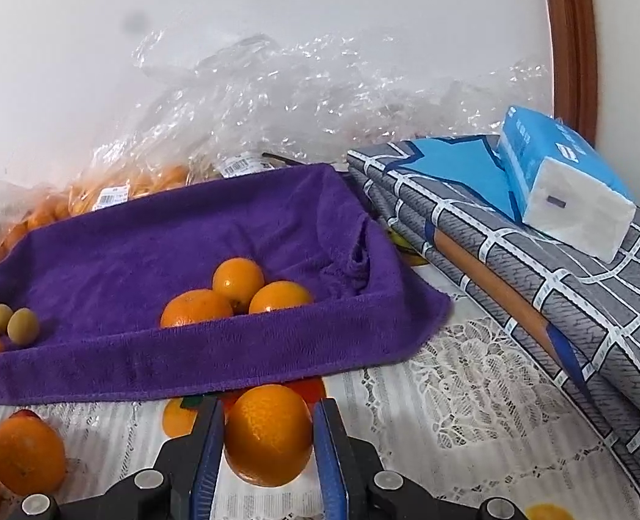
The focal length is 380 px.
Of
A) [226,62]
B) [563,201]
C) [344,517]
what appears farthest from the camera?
[226,62]

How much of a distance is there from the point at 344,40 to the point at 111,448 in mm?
488

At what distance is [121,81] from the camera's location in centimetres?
41.0

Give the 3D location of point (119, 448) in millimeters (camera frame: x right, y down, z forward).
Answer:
(-98, 92, 149)

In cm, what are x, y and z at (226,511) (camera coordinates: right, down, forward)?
(-3.5, 10.1, 12.4)

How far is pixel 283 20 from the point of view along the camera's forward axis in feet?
1.330

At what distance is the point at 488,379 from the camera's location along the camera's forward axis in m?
0.171

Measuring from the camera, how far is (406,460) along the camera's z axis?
0.139 meters

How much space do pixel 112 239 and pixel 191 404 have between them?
0.759 ft

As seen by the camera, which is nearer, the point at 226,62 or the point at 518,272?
the point at 518,272

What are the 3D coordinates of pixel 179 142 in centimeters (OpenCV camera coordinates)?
(-16.2, -14.5, 41.2)

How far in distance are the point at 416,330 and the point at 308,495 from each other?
100 mm

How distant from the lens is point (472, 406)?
158 millimetres

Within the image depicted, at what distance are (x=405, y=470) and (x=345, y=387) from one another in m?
0.053

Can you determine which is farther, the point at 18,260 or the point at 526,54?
the point at 526,54

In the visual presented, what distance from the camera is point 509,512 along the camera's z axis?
0.201 feet

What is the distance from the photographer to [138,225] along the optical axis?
33.5 centimetres

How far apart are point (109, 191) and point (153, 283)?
8.12 inches

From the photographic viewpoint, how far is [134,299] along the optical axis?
247 mm

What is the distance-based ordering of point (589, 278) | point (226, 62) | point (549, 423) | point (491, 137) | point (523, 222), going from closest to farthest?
point (549, 423) → point (589, 278) → point (523, 222) → point (491, 137) → point (226, 62)

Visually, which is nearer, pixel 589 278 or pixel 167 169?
pixel 589 278

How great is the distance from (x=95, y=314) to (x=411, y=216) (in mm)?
237

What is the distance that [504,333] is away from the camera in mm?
193
